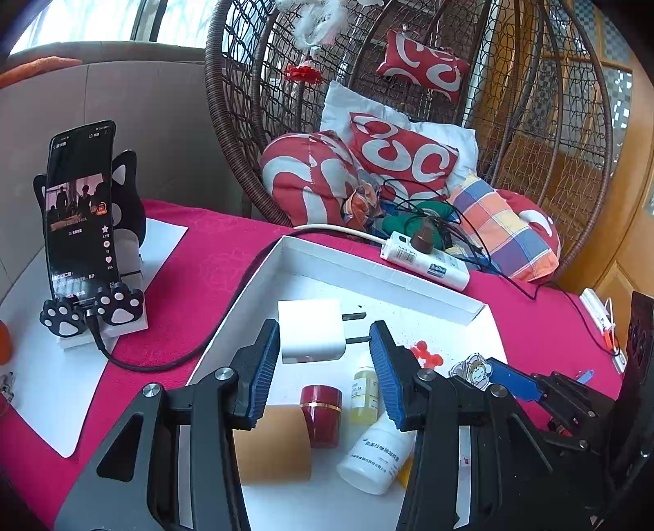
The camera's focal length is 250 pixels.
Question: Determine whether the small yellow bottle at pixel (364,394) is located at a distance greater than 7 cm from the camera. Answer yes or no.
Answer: Yes

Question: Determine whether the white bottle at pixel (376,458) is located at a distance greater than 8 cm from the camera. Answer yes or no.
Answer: Yes

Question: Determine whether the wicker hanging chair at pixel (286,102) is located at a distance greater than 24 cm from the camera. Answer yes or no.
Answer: Yes

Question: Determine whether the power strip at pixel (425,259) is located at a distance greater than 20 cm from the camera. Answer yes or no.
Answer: Yes

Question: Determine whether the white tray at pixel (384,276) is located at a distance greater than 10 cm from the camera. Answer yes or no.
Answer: Yes

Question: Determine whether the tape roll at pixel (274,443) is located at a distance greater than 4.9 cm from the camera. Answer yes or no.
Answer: Yes

